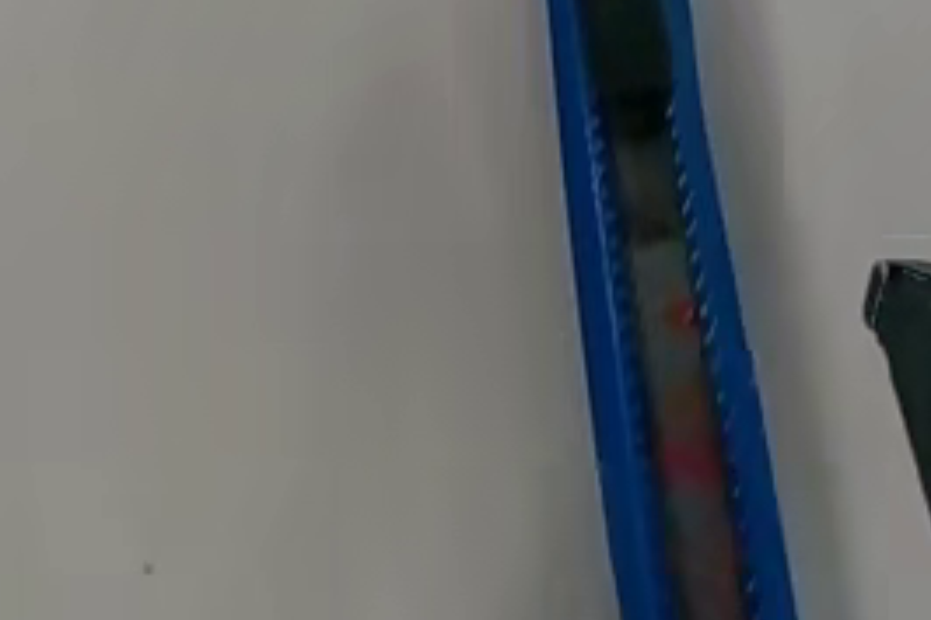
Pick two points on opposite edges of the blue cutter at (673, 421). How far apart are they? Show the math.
Real span: about 1.7 cm
Endpoints: (594, 435), (760, 407)
Span in pixels = sqrt((760 - 594)^2 + (435 - 407)^2) = 168 px
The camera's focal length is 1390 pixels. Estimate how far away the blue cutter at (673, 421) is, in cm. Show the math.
Depth = focal length * real span / span in pixels = 1390 * 1.7 / 168 = 14.1 cm
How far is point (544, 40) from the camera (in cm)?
17.5
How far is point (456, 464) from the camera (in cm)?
14.7
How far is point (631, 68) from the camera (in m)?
0.16
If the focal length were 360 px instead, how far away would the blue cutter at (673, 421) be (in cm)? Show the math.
Depth = focal length * real span / span in pixels = 360 * 1.7 / 168 = 3.6 cm
